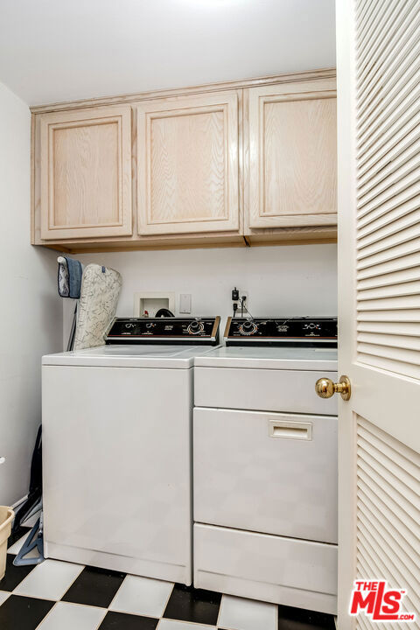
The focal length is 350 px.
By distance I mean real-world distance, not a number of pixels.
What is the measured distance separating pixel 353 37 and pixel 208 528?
162 centimetres

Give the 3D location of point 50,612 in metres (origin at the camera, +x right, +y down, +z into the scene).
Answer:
(-0.58, 1.09, 1.27)

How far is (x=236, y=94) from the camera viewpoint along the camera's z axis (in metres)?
1.81

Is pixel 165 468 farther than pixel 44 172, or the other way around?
pixel 44 172

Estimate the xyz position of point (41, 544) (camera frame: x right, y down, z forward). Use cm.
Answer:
(-78, 106, 159)

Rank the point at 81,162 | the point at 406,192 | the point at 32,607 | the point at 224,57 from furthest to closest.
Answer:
the point at 81,162 > the point at 224,57 > the point at 32,607 > the point at 406,192

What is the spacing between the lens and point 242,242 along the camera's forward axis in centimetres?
205

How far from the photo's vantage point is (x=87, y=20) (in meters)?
1.42

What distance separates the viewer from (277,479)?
4.24ft

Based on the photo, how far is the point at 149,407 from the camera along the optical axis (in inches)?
55.4

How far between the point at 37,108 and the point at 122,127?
56cm

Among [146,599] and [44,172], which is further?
[44,172]

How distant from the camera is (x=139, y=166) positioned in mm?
1902

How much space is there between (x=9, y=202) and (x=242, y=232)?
50.0 inches

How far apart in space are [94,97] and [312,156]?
4.14 ft

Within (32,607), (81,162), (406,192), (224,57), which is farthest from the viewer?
(81,162)

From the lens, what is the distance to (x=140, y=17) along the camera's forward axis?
4.60 ft

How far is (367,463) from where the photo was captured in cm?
74

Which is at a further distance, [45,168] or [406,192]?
[45,168]

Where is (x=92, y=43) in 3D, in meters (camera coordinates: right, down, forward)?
(-0.53, -1.22, 1.55)

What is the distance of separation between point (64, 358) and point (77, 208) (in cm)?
93

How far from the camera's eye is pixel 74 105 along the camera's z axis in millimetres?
1979

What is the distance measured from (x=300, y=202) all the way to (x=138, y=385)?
1.19 metres
